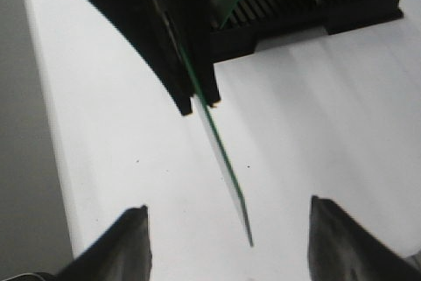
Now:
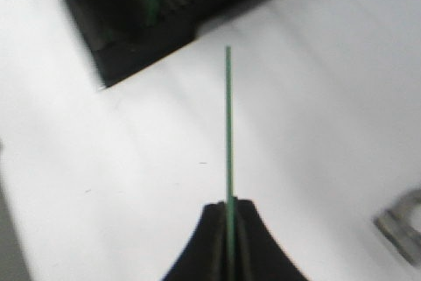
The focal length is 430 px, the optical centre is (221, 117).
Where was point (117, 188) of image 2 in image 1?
[163, 167]
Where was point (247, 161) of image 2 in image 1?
[287, 176]
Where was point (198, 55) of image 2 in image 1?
[254, 68]
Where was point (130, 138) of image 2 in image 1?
[183, 125]
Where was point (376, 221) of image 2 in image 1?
hidden
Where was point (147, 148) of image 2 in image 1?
[197, 138]
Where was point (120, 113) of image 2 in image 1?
hidden
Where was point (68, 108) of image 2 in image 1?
[128, 82]
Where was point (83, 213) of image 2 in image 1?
[127, 180]
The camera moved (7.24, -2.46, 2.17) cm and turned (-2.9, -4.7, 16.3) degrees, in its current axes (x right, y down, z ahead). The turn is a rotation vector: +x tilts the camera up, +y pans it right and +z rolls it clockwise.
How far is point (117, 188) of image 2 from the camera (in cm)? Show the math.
In image 1: (163, 167)
Lens distortion: small
With the camera's turn undone = (163, 167) rotated by (2.9, 4.7, -16.3) degrees = (211, 154)
Parallax in x = 211 - 117 = 94 px
Pixels from centre = 211 - 221 = -10 px
Depth = (focal length · move right - pixels from centre · move ahead) / parallax = (430 · 7.24 - (-10) · 2.17) / 94 = (3113.2 - (-21.7)) / 94 = 3134.9 / 94 = 33.4 cm
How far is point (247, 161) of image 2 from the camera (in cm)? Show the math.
In image 1: (287, 176)
Lens distortion: small
With the camera's turn undone = (287, 176) rotated by (2.9, 4.7, -16.3) degrees = (334, 129)
Parallax in x = 334 - 247 = 87 px
Pixels from centre = 334 - 221 = 113 px
Depth = (focal length · move right - pixels from centre · move ahead) / parallax = (430 · 7.24 - 113 · 2.17) / 87 = (3113.2 - 245.21) / 87 = 2867.99 / 87 = 33.0 cm
